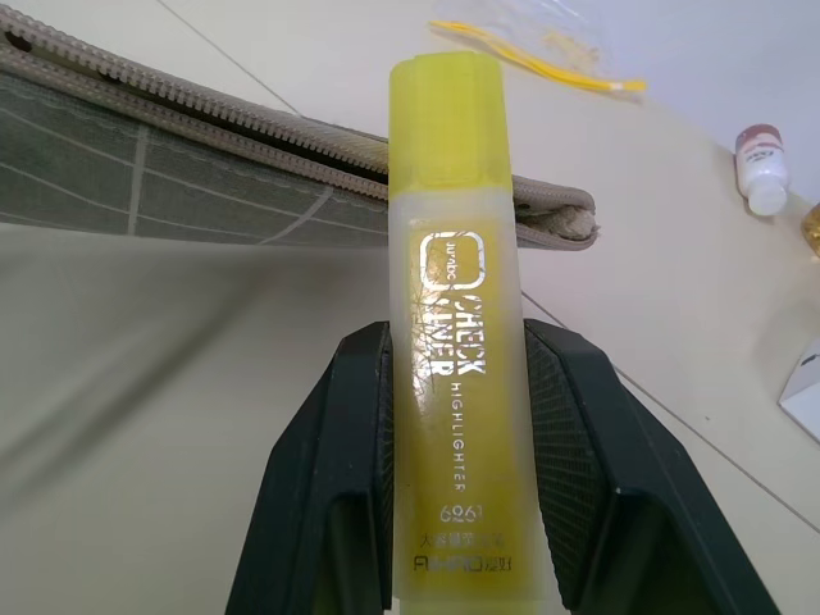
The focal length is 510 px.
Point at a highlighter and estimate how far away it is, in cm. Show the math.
Location: (456, 333)
Edges: (391, 334), (523, 332)
Apparent size = √((523 − 391)² + (334 − 332)²) = 132 px
Real size ≈ 2.3 cm
Depth = focal length × real size ÷ apparent size = 510 × 2.3 ÷ 132 = 8.9 cm
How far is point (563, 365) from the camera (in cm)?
7.4
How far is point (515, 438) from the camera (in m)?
0.08
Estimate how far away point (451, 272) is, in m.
0.09
